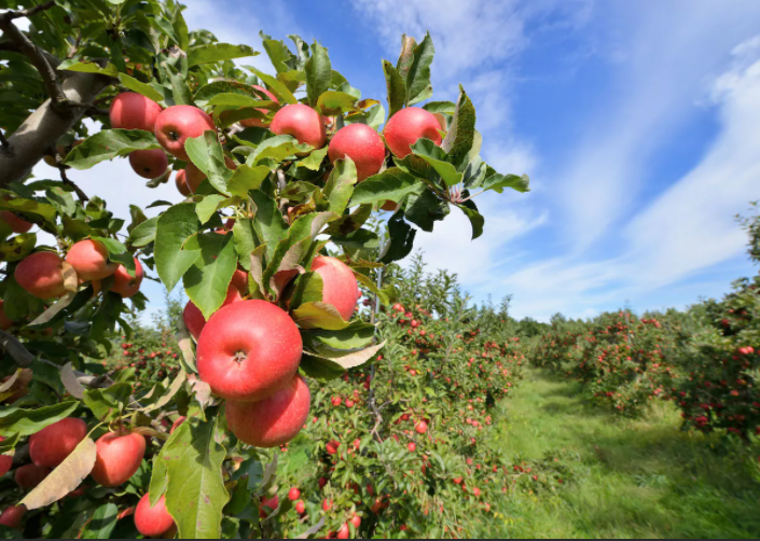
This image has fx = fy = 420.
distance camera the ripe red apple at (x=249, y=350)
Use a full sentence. The ripe red apple at (x=249, y=350) has a depth from the camera of 292 millimeters.
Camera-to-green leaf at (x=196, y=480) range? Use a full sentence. Relative to the camera, the green leaf at (x=196, y=480) sits at a depth of 321 millimeters.
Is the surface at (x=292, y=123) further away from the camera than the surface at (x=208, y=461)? Yes
